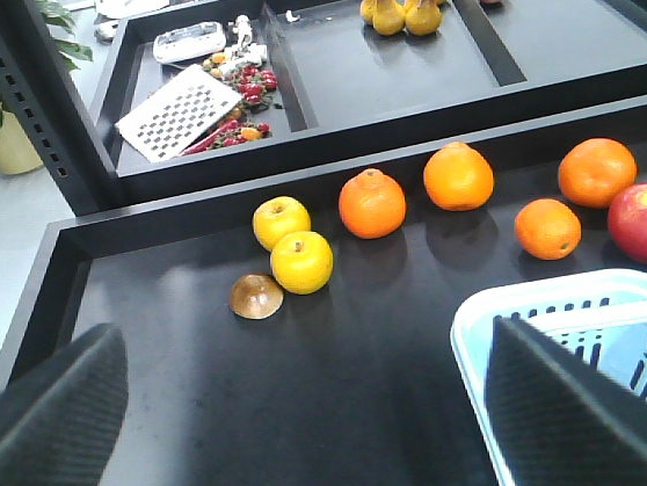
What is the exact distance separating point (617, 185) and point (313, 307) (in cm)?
41.0

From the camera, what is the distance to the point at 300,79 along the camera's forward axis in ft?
3.878

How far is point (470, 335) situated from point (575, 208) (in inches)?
14.55

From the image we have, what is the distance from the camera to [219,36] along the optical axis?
1287 millimetres

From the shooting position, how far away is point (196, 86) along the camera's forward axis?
112.6 centimetres

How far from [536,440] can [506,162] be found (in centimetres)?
80.7

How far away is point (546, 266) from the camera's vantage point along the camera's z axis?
72.5 centimetres

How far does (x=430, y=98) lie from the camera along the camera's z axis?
1057 millimetres

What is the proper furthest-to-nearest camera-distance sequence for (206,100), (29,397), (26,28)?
1. (206,100)
2. (26,28)
3. (29,397)

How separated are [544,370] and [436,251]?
682 mm

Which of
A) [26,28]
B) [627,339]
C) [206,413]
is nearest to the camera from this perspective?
[627,339]

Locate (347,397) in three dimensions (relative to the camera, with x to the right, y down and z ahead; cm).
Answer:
(2.6, 16.8, 63.6)

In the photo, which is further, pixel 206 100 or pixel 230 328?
pixel 206 100

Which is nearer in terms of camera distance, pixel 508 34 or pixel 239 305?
pixel 239 305

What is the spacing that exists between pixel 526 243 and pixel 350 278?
22.3 centimetres

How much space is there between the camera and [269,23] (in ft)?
4.329

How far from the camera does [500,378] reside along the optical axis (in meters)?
0.117

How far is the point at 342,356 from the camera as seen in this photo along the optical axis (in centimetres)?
67.4

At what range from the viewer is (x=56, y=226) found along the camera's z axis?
821 mm

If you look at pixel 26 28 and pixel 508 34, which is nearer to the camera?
pixel 26 28

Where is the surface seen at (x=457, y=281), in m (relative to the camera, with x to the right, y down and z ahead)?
(0.168, 0.048, 0.729)

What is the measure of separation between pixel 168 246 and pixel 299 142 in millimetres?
260

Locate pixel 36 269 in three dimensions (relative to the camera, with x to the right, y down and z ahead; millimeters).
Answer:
(-380, 35, 761)
